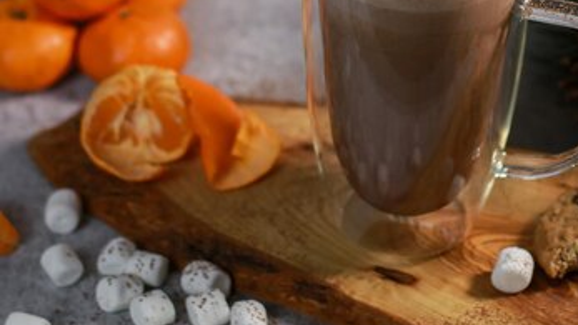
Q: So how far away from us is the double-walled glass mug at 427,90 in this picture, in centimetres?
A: 81.7 centimeters
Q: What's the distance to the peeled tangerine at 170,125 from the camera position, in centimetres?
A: 88.3 centimeters
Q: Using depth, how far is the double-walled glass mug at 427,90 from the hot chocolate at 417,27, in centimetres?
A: 3.2 centimeters
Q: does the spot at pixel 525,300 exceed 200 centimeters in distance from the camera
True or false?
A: False
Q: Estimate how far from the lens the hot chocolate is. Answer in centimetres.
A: 79.8 centimeters
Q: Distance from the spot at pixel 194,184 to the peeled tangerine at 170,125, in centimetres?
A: 2.7 centimeters
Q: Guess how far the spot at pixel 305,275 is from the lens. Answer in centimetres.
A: 83.2 centimeters
